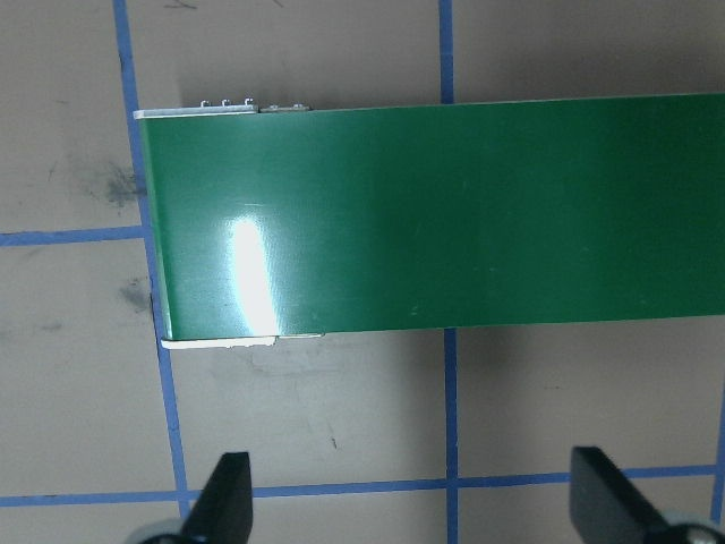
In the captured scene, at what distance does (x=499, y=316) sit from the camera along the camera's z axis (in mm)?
370

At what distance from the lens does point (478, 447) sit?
462mm

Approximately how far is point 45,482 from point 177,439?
0.128 metres

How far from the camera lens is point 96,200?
0.418m

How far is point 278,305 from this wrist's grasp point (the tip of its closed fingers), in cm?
22.2

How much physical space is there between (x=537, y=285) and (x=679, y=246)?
102 millimetres

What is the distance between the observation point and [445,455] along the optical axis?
1.518 ft

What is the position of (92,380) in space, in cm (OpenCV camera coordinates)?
(-23.5, 9.3, 44.7)

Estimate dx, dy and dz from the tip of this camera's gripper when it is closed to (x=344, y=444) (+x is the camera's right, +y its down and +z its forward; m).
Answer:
(-0.032, 0.094, 0.300)

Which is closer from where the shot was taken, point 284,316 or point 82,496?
point 284,316

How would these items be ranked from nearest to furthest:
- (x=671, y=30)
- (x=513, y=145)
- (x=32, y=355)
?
1. (x=513, y=145)
2. (x=671, y=30)
3. (x=32, y=355)

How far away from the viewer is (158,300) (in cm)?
43.4

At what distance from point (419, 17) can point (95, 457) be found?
45.6cm

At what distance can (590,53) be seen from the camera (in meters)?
0.399

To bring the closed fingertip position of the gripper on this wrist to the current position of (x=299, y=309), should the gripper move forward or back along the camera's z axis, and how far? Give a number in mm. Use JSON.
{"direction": "forward", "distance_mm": 207}

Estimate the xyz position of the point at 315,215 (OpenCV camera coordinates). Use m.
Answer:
(-0.035, -0.038, 0.357)

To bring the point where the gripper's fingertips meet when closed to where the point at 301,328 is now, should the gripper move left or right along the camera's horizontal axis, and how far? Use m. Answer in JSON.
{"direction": "left", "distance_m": 0.058}

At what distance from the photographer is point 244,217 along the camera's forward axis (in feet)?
1.168

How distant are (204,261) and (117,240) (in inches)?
4.41

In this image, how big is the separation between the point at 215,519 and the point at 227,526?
0.010 m

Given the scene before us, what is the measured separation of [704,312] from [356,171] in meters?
0.267

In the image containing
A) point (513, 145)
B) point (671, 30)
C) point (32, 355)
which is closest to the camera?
point (513, 145)

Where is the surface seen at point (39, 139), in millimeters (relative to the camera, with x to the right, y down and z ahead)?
(-257, -103, 409)

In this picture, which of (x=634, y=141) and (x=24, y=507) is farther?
(x=24, y=507)

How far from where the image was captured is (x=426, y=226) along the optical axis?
35.9 cm

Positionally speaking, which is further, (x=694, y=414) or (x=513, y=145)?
(x=694, y=414)

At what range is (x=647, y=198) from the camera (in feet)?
1.180
